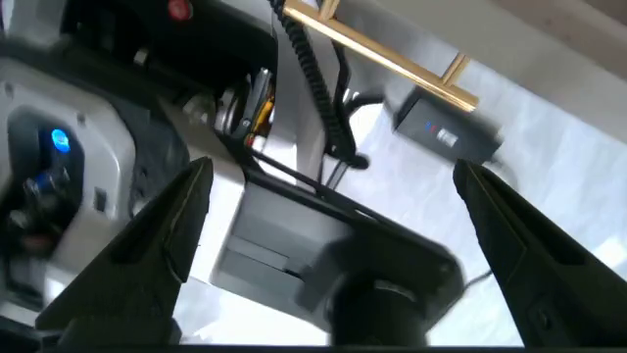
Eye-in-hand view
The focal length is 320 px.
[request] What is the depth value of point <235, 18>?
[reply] 16.9 in
